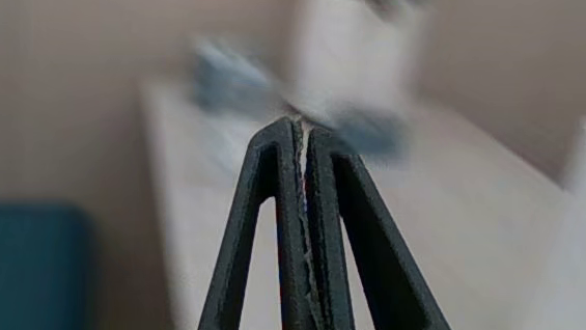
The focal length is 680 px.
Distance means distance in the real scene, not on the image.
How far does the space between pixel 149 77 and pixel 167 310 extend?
59.1 centimetres

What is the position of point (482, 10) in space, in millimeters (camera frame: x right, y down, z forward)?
(406, -333, 1510)

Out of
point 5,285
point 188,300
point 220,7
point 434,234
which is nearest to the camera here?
point 188,300

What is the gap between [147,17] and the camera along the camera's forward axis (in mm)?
1333

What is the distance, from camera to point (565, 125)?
1713 millimetres

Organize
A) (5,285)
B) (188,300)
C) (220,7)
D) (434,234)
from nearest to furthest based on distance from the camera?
(188,300)
(434,234)
(5,285)
(220,7)

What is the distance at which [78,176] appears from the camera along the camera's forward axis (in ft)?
4.708

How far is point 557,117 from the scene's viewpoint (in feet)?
5.569

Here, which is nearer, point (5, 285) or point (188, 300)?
point (188, 300)

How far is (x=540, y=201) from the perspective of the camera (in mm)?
1029

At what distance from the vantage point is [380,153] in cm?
111.0

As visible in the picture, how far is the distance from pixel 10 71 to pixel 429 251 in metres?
0.902

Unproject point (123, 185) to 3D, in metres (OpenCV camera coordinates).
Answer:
(-0.373, 0.044, 1.474)

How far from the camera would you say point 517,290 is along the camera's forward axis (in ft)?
2.581

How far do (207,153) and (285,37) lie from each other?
512 mm

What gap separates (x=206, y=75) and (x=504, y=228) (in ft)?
1.879

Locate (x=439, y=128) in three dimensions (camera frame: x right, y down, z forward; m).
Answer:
(0.265, -0.068, 1.273)

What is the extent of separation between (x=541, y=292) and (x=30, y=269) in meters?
0.905

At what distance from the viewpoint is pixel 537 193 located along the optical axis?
3.483 ft

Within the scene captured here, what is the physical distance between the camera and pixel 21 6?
1254 millimetres

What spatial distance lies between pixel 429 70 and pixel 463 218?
0.673 metres

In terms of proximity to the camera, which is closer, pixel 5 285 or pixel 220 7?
pixel 5 285
